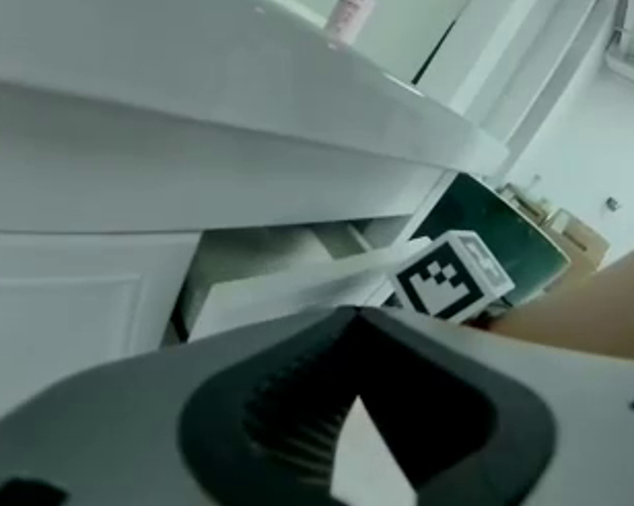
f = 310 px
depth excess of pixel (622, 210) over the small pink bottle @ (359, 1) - 2.3 m
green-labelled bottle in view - No
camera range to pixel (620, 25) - 1.7 m
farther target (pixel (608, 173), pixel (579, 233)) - Pixel (608, 173)
